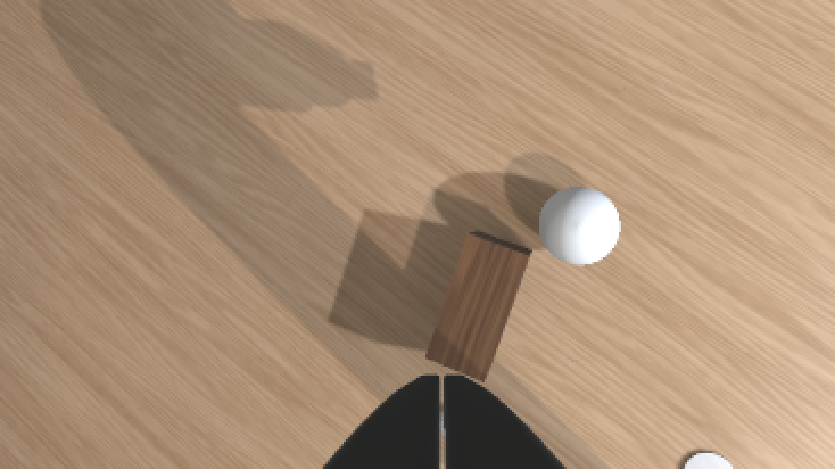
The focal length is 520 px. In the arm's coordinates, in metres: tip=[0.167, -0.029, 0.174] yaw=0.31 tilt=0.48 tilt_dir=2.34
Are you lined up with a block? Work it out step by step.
Block: at (478, 303)
Spot straight below the gripper: (495, 306)
Error right in the image ≈ -0.008 m
Error up in the image ≈ 0.001 m
Image right, in the arm's axes = (cos(yaw), sin(yaw)) = (cos(0.31), sin(0.31)) = (0.952, 0.305)
Image up, in the arm's axes = (-sin(yaw), cos(yaw)) = (-0.305, 0.952)
Move = error right × image right + error up × image up = -0.008 × (0.952, 0.305) + 0.001 × (-0.305, 0.952) = (-0.008, -0.001) m
New position = tip + move = (0.167, -0.029) + (-0.008, -0.001) = (0.159, -0.030) m
Distance to move = √((-0.008)² + (-0.001)²) = 0.008 m
Lined up (within 0.02 m)? 0.008 < 0.02, so yes
